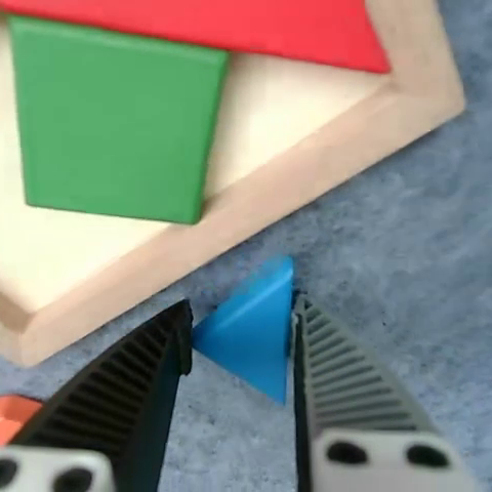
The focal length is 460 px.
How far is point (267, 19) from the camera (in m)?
0.077
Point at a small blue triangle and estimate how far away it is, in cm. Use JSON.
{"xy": [243, 337], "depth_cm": 12.0}
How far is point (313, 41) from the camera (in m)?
0.079
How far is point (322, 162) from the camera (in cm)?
9.4
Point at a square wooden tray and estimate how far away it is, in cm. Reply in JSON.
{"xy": [27, 277], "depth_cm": 11.6}
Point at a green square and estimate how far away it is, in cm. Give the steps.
Location: (118, 108)
Endpoints: (18, 109), (211, 140)
Span in the image = sqrt((211 - 18)**2 + (140 - 109)**2) = 195 px
Actual span ~ 3.5 cm
Distance = focal length * actual span / span in the image = 460 * 3.5 / 195 = 8.3 cm
